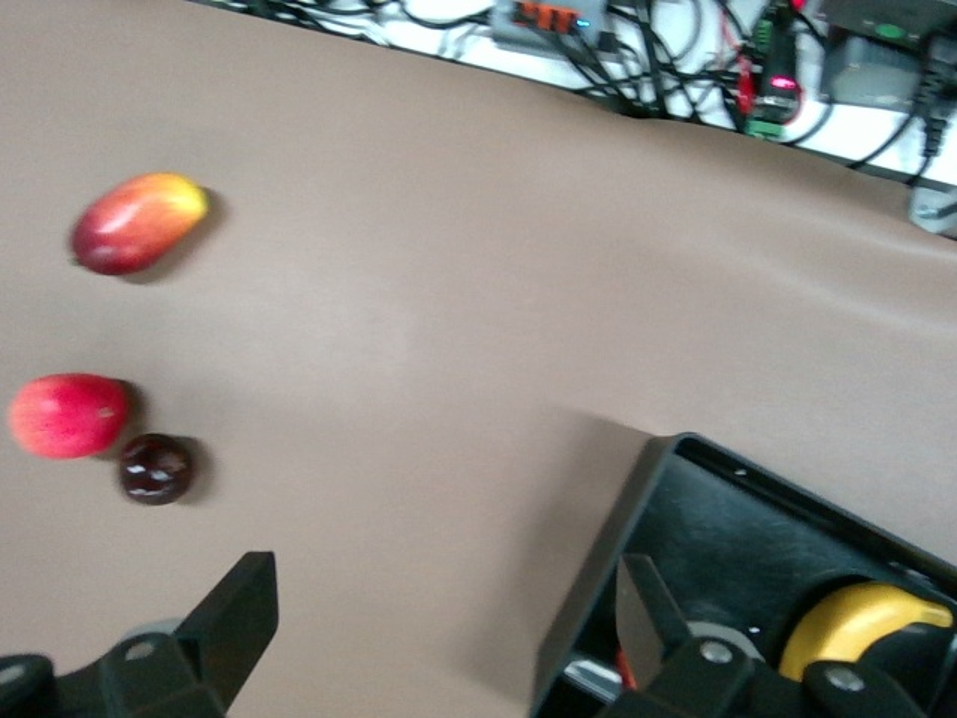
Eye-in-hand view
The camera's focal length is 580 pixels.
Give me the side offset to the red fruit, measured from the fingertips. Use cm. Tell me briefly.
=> Probably 32.6 centimeters left.
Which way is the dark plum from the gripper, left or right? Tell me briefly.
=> The answer is left.
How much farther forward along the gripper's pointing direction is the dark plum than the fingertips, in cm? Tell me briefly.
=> 30.6 centimeters forward.
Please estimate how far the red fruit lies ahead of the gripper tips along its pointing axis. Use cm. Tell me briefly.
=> Approx. 29.9 centimeters.
